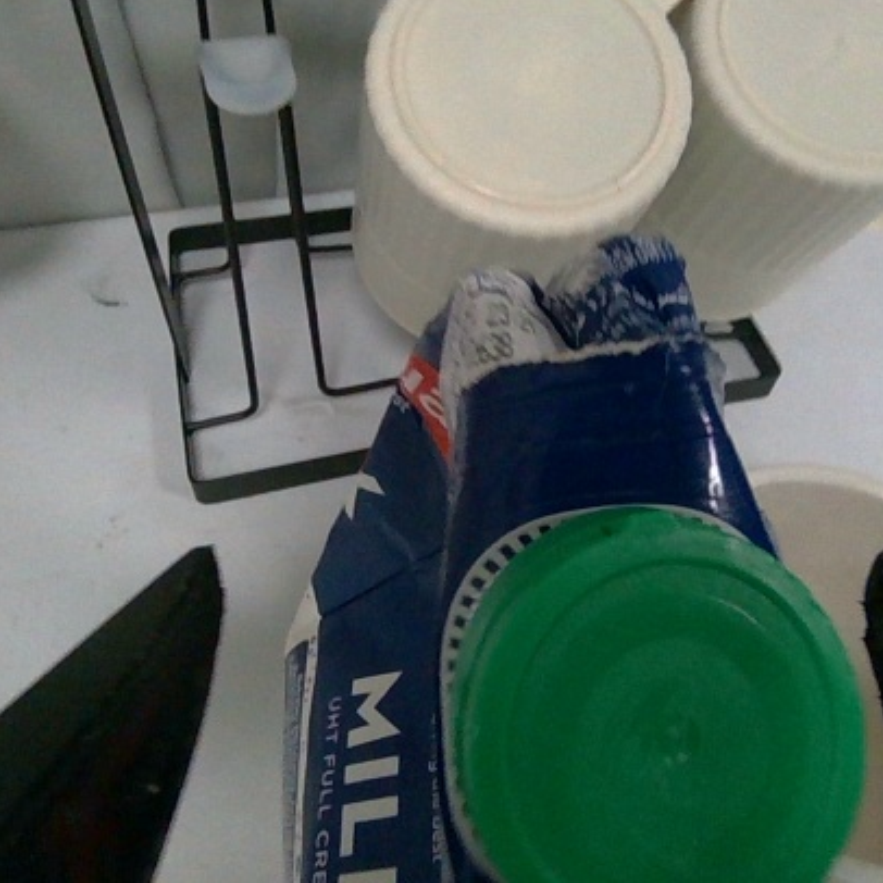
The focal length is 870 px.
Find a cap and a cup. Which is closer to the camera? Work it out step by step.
Cap: pixel (653, 720), depth ≈ 6.0 cm
Cup: pixel (851, 101), depth ≈ 20.9 cm
Compare the depths: 6.0 < 20.9
Closer to the camera: cap
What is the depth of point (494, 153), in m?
0.187
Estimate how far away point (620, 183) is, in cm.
19.0
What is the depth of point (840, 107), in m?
0.208
